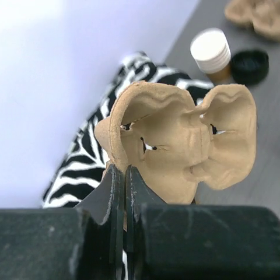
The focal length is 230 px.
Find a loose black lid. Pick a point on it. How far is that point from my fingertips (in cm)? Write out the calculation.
Where the fingertips would meet: at (123, 169), depth ≈ 14.9 cm
Loose black lid: at (249, 65), depth ≈ 60.2 cm
Ahead = object depth − fingertip depth = 60.2 − 14.9 = 45.3 cm
Right of the fingertips ≈ 32.3 cm
Down from the fingertips ≈ -21.9 cm
Distance = √(ahead² + right² + down²) = √(45.3² + 32.3² + (-21.9)²) = 59.8 cm
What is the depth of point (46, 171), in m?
0.706
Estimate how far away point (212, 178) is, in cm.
22.8
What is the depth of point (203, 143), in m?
0.208
